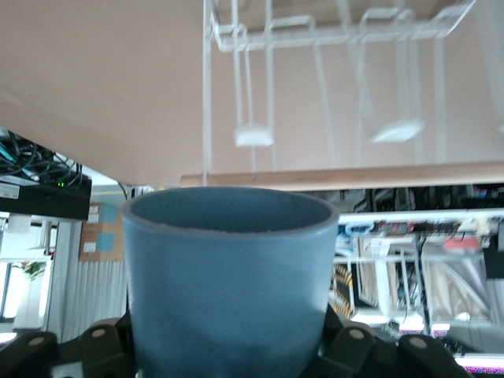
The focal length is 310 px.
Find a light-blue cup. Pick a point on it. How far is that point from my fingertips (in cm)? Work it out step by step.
Where the fingertips would meet: pixel (235, 307), depth ≈ 16.4 cm
Light-blue cup: pixel (230, 264), depth ≈ 8.4 cm
Ahead = object depth − fingertip depth = 8.4 − 16.4 = -8.0 cm
Right of the fingertips ≈ 0.4 cm
Down from the fingertips ≈ -4.3 cm
Straight-line distance = √(ahead² + right² + down²) = √((-8.0)² + 0.4² + (-4.3)²) = 9.1 cm
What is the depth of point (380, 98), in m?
0.446
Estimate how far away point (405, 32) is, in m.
0.314
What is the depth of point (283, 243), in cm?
8.6
